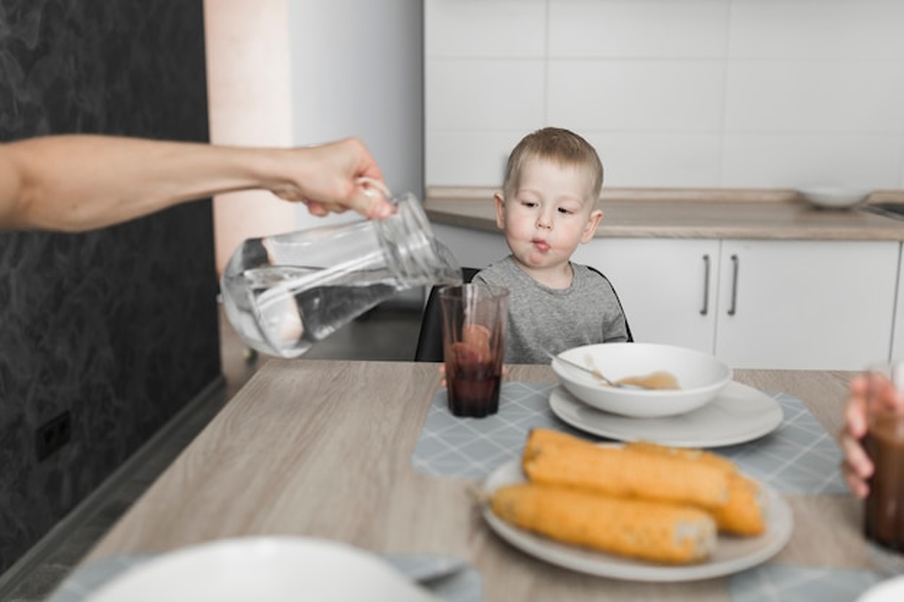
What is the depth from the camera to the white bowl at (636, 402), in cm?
111.1
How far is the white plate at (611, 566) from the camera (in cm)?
70.0
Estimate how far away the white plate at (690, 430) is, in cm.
102.6
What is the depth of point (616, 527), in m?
0.690
